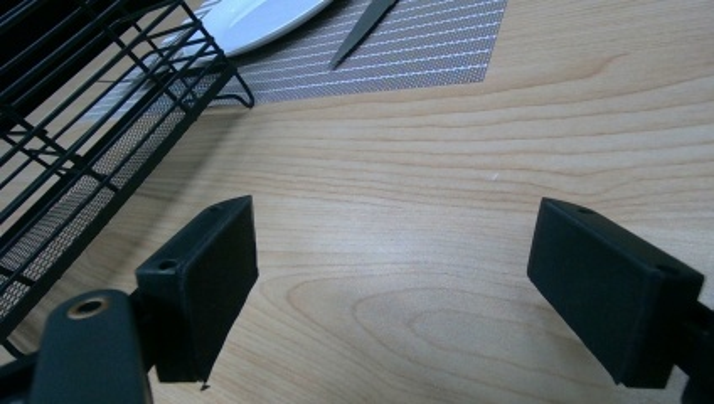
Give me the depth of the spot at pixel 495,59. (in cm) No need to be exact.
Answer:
18 centimetres
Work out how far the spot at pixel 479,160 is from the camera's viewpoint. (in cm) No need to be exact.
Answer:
15 centimetres
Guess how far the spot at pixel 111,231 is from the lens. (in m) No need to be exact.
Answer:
0.23 metres
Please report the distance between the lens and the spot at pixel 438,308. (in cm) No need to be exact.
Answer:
12 centimetres
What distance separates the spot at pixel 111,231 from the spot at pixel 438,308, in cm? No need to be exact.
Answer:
22 centimetres
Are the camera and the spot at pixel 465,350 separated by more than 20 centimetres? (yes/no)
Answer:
no
